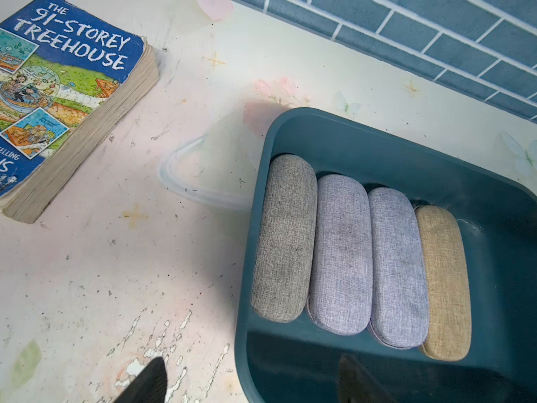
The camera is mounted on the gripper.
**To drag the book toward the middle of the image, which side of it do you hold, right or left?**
right

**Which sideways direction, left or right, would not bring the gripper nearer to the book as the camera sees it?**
right

